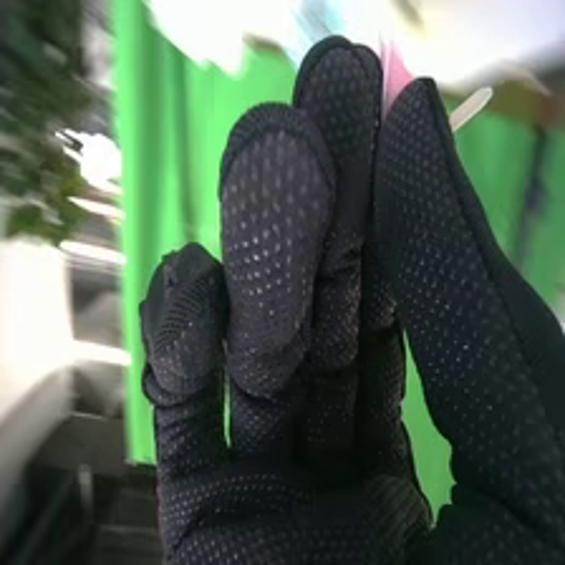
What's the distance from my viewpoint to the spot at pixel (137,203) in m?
1.17 m.
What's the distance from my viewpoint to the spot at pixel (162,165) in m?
1.20 m.
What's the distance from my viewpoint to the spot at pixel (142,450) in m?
1.32 m.
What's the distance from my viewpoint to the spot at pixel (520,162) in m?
1.18 m.
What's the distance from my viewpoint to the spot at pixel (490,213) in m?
1.21 m.
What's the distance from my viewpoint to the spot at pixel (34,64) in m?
1.99 m.
